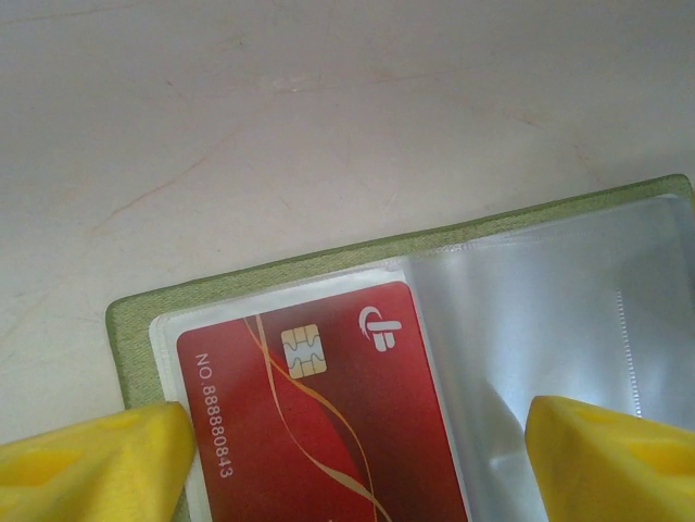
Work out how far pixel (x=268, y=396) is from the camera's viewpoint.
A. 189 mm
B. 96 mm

B

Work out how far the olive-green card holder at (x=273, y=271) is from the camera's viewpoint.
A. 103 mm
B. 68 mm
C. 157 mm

A

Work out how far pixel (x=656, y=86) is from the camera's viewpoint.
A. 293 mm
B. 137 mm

B

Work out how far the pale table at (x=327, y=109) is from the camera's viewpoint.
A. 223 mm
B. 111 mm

B

